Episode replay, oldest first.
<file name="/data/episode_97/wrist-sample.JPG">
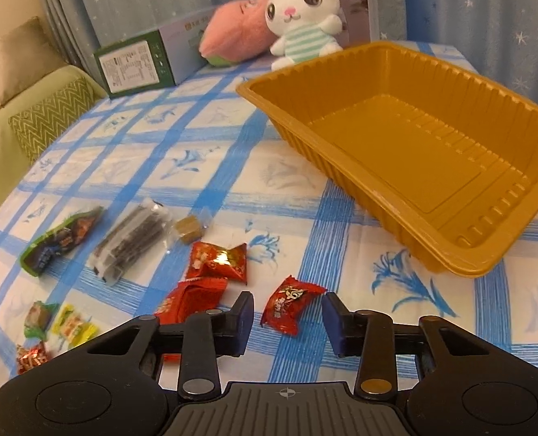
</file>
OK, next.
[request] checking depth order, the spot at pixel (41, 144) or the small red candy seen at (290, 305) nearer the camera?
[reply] It's the small red candy seen at (290, 305).
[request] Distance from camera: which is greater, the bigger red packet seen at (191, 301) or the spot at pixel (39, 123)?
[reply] The spot at pixel (39, 123) is further away.
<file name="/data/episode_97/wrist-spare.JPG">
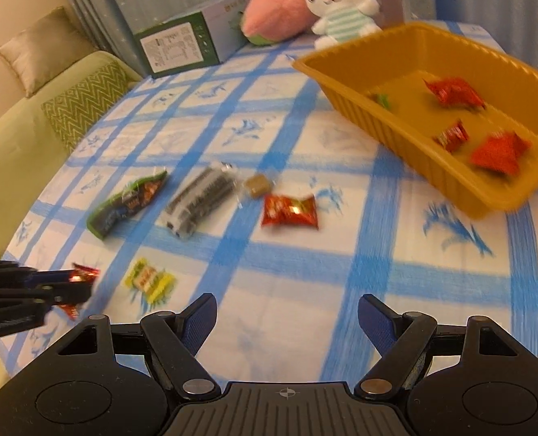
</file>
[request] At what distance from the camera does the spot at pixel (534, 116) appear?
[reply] It's roughly 22.1 centimeters from the lens.
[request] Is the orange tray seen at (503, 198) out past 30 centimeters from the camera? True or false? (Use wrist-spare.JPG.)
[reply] false
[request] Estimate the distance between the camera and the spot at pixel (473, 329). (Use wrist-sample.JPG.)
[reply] About 14.8 centimeters from the camera.
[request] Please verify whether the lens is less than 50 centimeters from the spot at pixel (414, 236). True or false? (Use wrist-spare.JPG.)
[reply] true
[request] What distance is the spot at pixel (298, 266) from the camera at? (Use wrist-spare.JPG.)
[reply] Depth: 22.8 centimeters.
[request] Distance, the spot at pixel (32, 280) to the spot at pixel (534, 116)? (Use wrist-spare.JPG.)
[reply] Roughly 52.1 centimeters.
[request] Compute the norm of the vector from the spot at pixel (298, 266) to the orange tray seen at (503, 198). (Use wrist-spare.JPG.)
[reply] approx 15.2 centimeters
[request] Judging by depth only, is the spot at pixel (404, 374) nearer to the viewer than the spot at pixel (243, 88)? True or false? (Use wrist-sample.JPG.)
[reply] true
